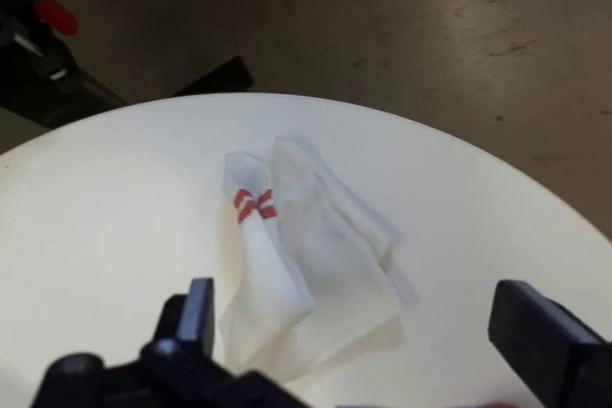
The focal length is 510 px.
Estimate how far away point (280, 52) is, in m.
1.20
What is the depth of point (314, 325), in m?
0.46
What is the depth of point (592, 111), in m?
1.18
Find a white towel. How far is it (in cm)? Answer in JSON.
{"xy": [321, 292], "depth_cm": 45.5}
